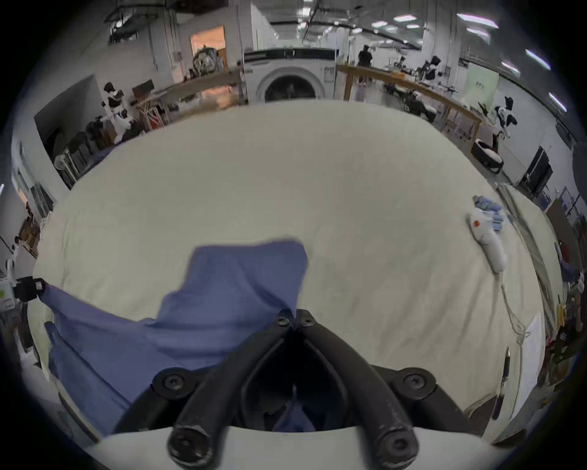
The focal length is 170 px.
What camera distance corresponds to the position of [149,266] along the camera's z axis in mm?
193

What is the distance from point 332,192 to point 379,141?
0.828ft

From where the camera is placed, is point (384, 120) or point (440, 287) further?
point (384, 120)

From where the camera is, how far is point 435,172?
0.298m

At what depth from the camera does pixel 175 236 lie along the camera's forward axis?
220 mm

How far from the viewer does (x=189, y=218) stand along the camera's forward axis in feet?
0.779

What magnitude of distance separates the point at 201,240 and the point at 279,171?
0.171 metres

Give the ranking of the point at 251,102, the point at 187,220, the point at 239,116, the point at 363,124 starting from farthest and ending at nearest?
the point at 251,102
the point at 239,116
the point at 363,124
the point at 187,220

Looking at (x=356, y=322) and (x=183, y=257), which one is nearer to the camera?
(x=356, y=322)

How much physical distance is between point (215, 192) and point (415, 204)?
332 mm

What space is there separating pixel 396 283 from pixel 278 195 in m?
0.198

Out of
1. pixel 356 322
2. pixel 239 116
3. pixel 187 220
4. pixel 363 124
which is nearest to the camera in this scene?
pixel 356 322

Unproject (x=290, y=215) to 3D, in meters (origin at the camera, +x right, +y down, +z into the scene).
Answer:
(-0.004, -0.027, 0.232)

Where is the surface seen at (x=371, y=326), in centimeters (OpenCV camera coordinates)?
(8.0, 9.3, 15.2)

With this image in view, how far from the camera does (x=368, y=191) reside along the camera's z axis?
255 millimetres

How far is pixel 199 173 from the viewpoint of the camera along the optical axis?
0.299 m

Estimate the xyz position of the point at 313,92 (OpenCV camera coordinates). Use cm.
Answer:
(13.9, -96.9, 92.2)

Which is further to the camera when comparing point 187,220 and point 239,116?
point 239,116

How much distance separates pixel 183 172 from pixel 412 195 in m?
0.447

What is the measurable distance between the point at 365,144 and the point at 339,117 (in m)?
0.191

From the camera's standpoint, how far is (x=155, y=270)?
190mm

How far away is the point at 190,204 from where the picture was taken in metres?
0.252

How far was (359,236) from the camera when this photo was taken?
0.689ft
